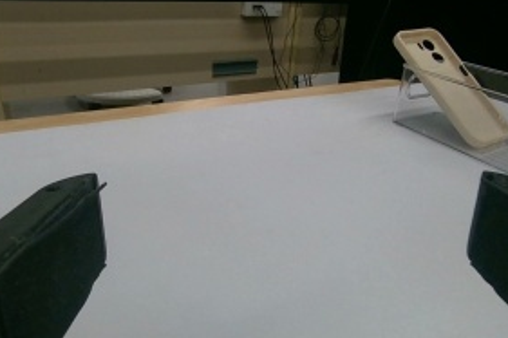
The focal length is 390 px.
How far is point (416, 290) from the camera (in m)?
0.232
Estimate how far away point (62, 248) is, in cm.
7.3
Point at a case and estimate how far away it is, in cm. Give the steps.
Location: (451, 87)
Edge pixels: (408, 29), (495, 144)
Size in the image = sqrt((495 - 408)^2 + (144 - 29)^2) = 144 px
Real size: about 17.2 cm
Distance = focal length * real size / size in the image = 390 * 17.2 / 144 = 46.6 cm
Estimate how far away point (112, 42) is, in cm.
139.6
